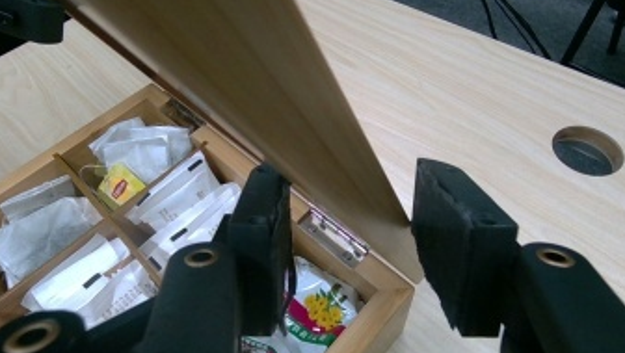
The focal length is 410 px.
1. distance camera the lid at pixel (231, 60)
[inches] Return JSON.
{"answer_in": 1.9}
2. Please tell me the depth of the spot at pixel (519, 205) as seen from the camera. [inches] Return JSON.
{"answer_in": 11.3}
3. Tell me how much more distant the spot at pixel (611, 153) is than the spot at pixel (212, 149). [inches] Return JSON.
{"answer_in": 2.5}
